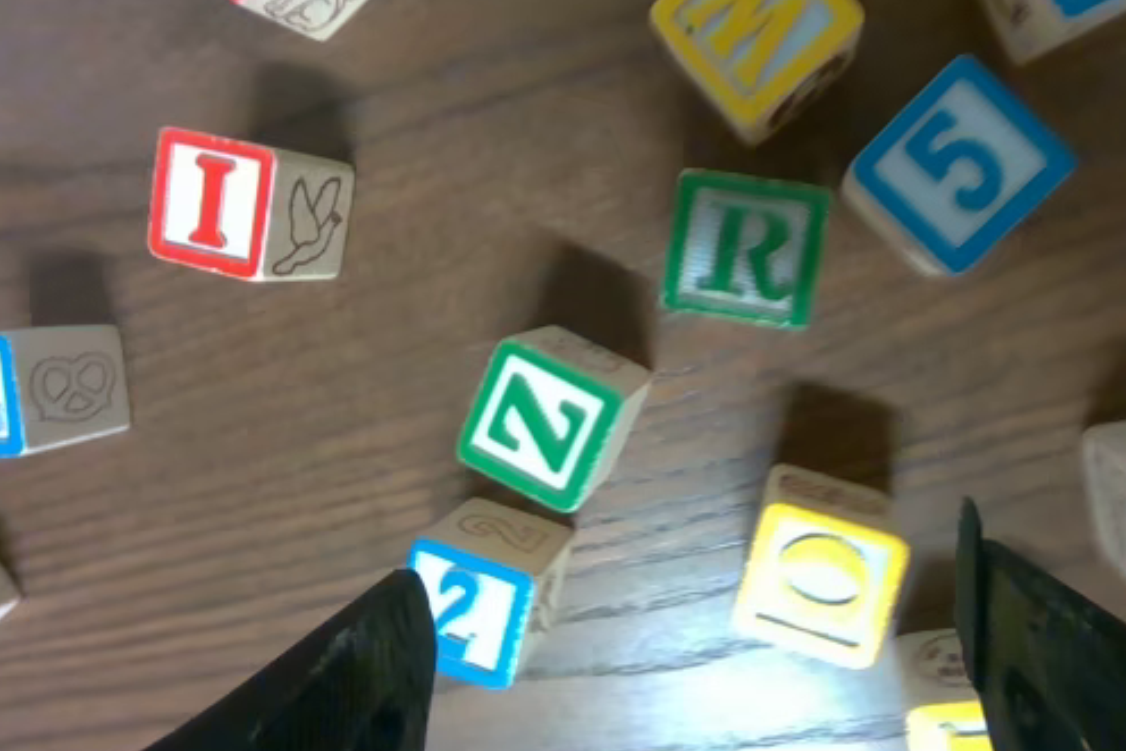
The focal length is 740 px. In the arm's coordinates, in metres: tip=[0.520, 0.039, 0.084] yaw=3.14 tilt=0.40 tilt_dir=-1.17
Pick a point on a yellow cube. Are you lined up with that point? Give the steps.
Yellow cube: at (827, 561)
Where the gripper would land: (736, 475)
Offset right in the picture ≈ 0.022 m
Offset up in the picture ≈ -0.010 m
Picture right, in the arm's axes = (cos(yaw), sin(yaw)) = (cos(3.14), sin(3.14)) = (-1.000, 0.002)
Picture up, in the arm's axes = (-sin(yaw), cos(yaw)) = (-0.002, -1.000)
Move = offset right × picture right + offset up × picture up = 0.022 × (-1.000, 0.002) + (-0.010) × (-0.002, -1.000) = (-0.022, 0.010) m
Goal = tip + move = (0.520, 0.039) + (-0.022, 0.010) = (0.498, 0.049) m
Distance to move = √((-0.022)² + 0.010²) = 0.024 m
Lined up (within 0.02 m)? 0.024 ≥ 0.02, so no
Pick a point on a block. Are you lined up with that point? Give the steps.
Block: at (963, 164)
Where the gripper would land: (736, 475)
Offset right in the picture ≈ 0.045 m
Offset up in the picture ≈ 0.068 m
Picture right, in the arm's axes = (cos(yaw), sin(yaw)) = (cos(3.14), sin(3.14)) = (-1.000, 0.002)
Picture up, in the arm's axes = (-sin(yaw), cos(yaw)) = (-0.002, -1.000)
Move = offset right × picture right + offset up × picture up = 0.045 × (-1.000, 0.002) + 0.068 × (-0.002, -1.000) = (-0.045, -0.068) m
Goal = tip + move = (0.520, 0.039) + (-0.045, -0.068) = (0.475, -0.029) m
Distance to move = √((-0.045)² + (-0.068)²) = 0.082 m
Lined up (within 0.02 m)? 0.082 ≥ 0.02, so no
